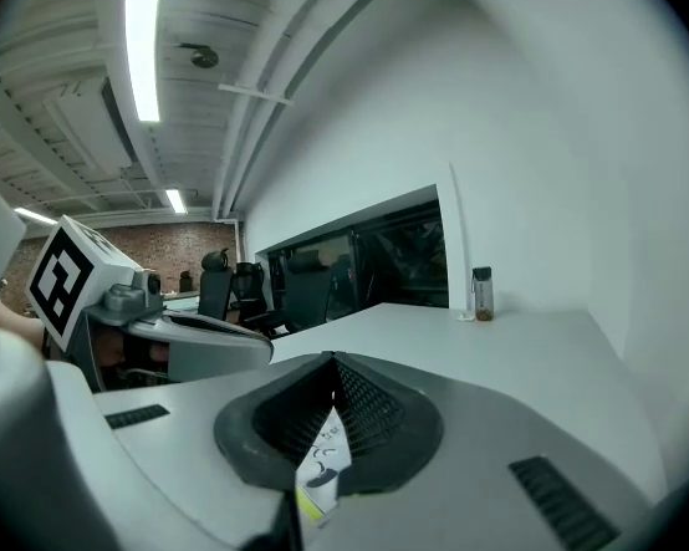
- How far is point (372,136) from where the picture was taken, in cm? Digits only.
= 104.2
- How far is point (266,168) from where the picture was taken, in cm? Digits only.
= 256.3
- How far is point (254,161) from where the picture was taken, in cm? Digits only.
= 219.5
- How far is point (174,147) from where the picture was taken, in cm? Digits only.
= 178.0
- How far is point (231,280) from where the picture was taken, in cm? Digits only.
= 113.9
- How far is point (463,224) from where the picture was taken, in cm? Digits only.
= 75.5
